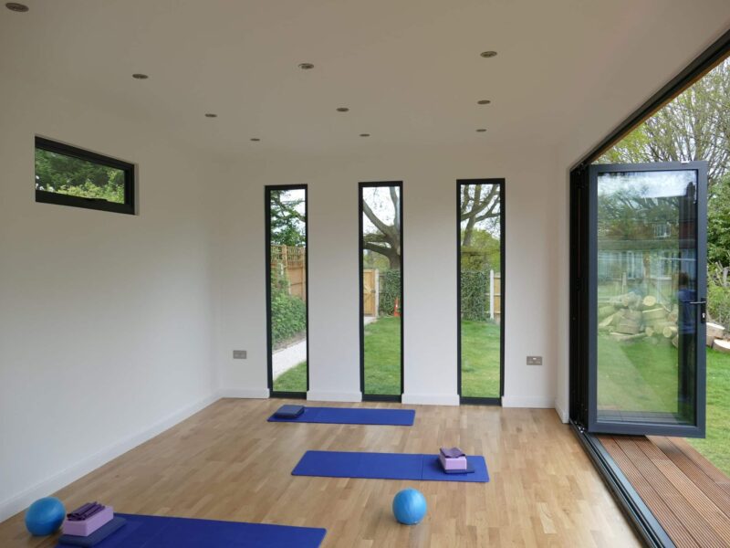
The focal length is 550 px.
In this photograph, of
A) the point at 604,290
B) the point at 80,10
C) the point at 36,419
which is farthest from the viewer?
the point at 604,290

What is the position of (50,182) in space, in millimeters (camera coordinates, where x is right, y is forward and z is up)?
(-2147, 3746, 626)

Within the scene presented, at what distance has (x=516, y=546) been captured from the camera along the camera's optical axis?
2859mm

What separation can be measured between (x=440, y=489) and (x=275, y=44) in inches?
114

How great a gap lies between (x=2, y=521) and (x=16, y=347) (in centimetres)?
101

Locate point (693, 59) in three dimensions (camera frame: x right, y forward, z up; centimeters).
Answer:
(132, 219, 86)

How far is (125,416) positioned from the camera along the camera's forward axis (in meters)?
4.44

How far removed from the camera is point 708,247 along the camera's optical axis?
3.98 metres

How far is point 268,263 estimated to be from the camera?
607 centimetres

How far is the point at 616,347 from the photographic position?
4.32 meters

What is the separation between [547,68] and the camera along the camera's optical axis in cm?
325

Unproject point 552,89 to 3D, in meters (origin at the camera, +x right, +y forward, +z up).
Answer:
(1.25, 3.65, 1.23)

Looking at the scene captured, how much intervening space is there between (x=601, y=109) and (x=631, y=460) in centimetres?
248

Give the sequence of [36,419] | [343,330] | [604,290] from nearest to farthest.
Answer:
1. [36,419]
2. [604,290]
3. [343,330]

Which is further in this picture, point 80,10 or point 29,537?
point 29,537

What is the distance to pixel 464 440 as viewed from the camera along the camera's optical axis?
4587mm

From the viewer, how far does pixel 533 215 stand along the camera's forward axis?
5565 millimetres

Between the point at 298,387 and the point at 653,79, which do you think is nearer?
the point at 653,79

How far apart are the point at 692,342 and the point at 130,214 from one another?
450 centimetres

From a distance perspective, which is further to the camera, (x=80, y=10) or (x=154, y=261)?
(x=154, y=261)

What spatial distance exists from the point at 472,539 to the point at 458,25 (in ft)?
8.68

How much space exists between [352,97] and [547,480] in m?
2.96

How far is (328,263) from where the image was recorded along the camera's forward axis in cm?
593
